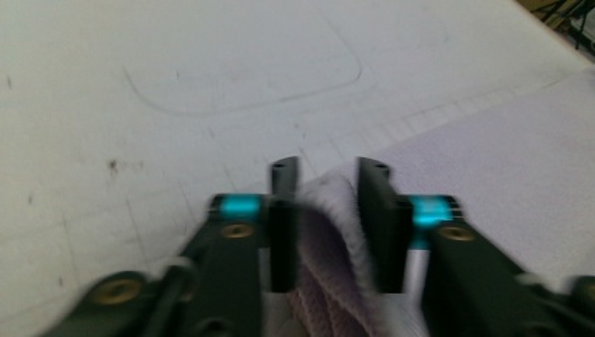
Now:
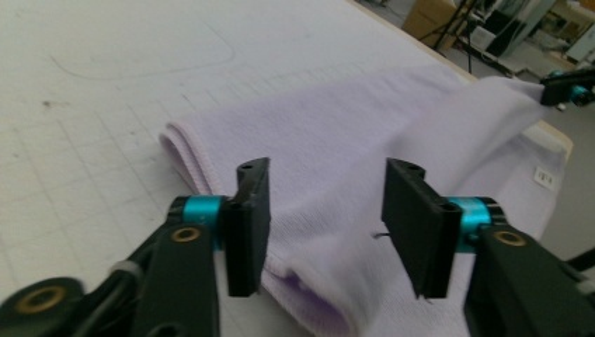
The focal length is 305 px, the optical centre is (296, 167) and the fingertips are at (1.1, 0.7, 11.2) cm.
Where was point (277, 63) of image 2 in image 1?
[415, 87]
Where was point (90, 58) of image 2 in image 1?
[175, 73]
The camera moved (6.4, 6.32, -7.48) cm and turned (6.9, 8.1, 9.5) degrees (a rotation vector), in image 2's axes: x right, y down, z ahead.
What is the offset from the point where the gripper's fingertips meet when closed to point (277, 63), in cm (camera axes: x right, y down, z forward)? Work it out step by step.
Same point in image 1: (415, 87)
Lens distortion: small
Corrected for the turn = (415, 87) rotated by (-6.9, -8.1, -9.5) degrees = (355, 114)
Shift in x = 355 − 277 = 78 px
Pixels from centre = 355 − 296 = 59 px
Depth = (focal length × move right − pixels from centre × move ahead) / shift = (305 × 6.4 − 59 × (-7.48)) / 78 = (1952 − (-441.32)) / 78 = 2393.32 / 78 = 30.7 cm
Right of the camera = (x − centre x) × depth / focal length = (277 − 296) × 30.7 / 305 = -1.9 cm
Down from the camera = (y − centre y) × depth / focal length = (63 − 167) × 30.7 / 305 = -10.5 cm
Offset = (right, down, depth) − fingertips = (-1.9, -10.5, 30.7) − (1.1, 0.7, 11.2) = (-3.0, -11.2, 19.5) cm
Would the fingertips close on that exact spot? no
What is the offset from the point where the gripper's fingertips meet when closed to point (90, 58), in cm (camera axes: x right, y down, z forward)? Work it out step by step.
Same point in image 1: (175, 73)
Lens distortion: small
Corrected for the turn = (175, 73) rotated by (-6.9, -8.1, -9.5) degrees = (114, 132)
Shift in y = 132 − 58 = 74 px
Pixels from centre = 132 − 167 = -35 px
Depth = (focal length × move down − pixels from centre × move ahead) / shift = (305 × 6.32 − (-35) × (-7.48)) / 74 = (1927.6 − 261.8) / 74 = 1665.8 / 74 = 22.5 cm
Right of the camera ≈ -15.3 cm
Down from the camera ≈ -8.2 cm
Offset = (right, down, depth) − fingertips = (-15.3, -8.2, 22.5) − (1.1, 0.7, 11.2) = (-16.4, -8.9, 11.3) cm
Would the fingertips close on that exact spot? no
